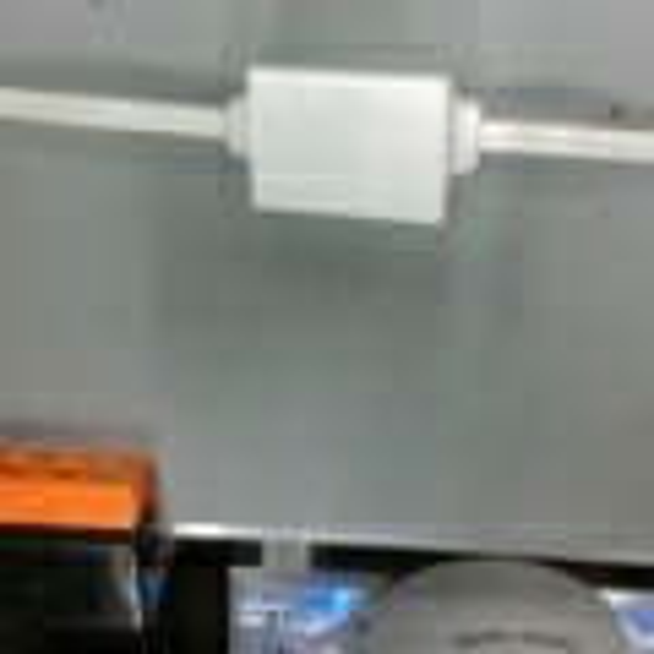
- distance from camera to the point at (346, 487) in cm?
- 24.3 centimetres.
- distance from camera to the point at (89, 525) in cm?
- 23.4 centimetres.
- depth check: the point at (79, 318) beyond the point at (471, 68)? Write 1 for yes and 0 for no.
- 1
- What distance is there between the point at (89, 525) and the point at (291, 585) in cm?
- 18.0 centimetres.
